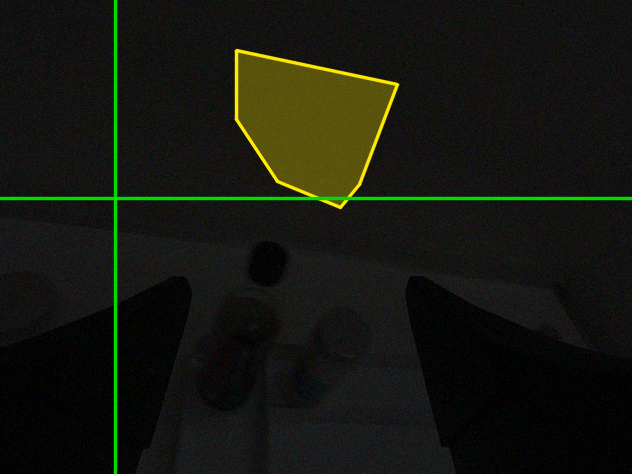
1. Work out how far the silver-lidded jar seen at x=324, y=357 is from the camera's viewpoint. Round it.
about 15 inches
